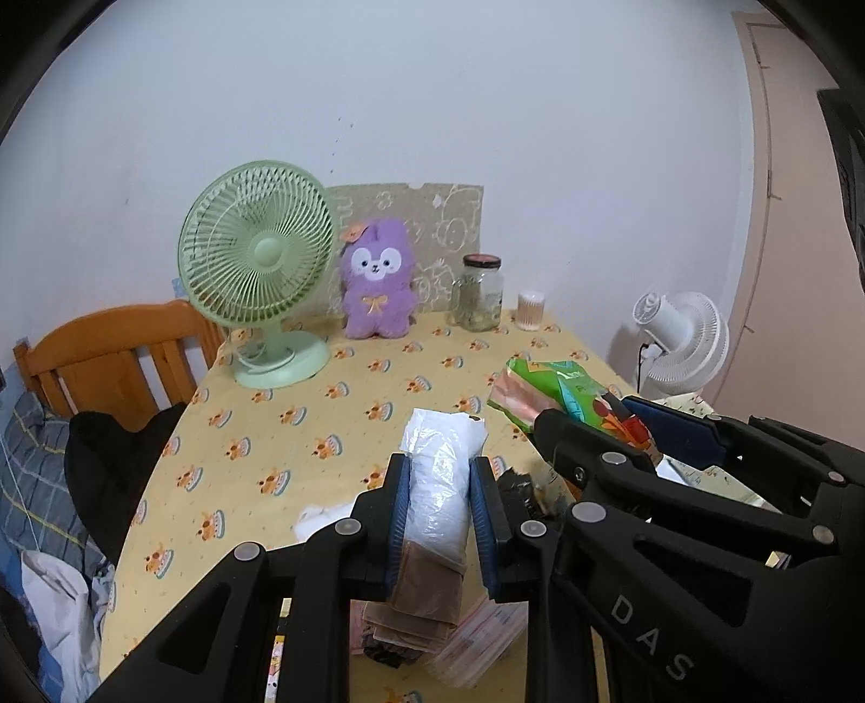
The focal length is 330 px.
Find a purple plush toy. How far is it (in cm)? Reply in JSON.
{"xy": [377, 264], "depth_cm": 56.5}
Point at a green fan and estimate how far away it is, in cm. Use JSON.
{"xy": [257, 238], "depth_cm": 32.1}
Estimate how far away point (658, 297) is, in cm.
65.0
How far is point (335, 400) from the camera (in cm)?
44.6
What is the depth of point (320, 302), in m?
0.660
